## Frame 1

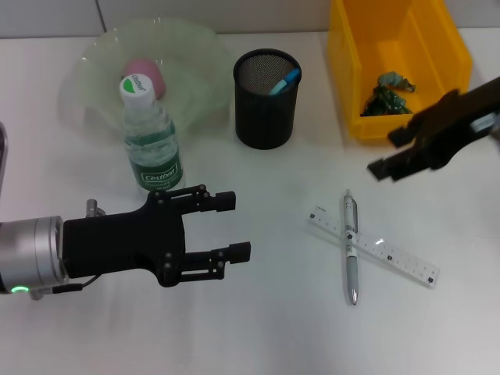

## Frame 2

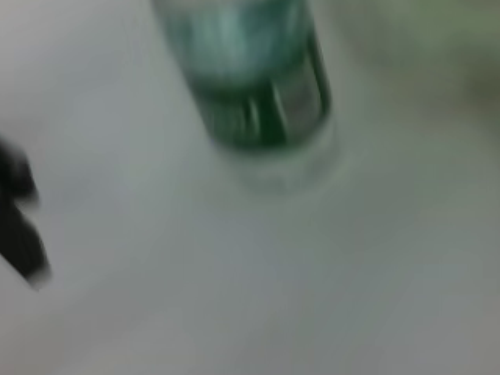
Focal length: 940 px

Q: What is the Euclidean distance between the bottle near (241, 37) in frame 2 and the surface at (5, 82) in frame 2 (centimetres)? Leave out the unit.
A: 18.7
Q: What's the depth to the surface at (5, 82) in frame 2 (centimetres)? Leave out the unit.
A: 50.1
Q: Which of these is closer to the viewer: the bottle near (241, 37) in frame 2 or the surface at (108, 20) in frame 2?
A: bottle near (241, 37) in frame 2
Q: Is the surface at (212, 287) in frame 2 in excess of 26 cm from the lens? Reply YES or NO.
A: YES
